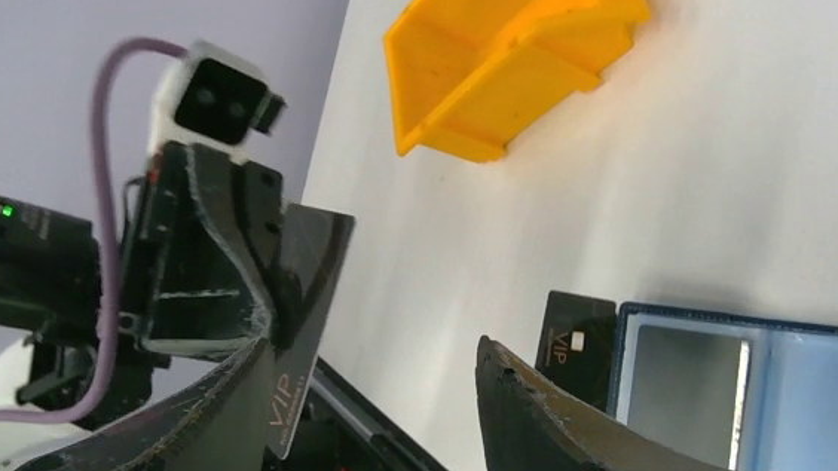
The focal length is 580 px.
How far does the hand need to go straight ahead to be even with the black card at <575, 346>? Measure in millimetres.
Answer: roughly 118 millimetres
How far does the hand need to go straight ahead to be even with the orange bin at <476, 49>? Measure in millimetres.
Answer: roughly 378 millimetres
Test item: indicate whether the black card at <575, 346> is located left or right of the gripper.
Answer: right
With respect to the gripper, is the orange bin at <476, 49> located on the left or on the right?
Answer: right
